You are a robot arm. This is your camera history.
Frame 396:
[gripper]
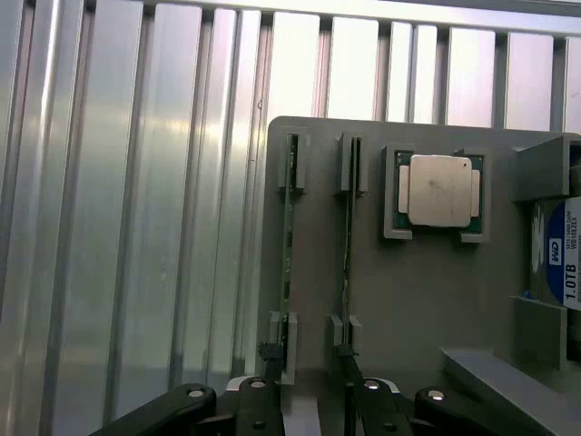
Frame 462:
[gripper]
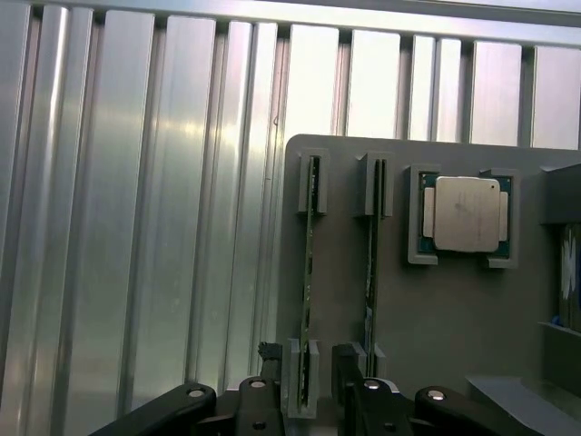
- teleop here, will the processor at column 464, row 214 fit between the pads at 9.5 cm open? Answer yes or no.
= Yes.
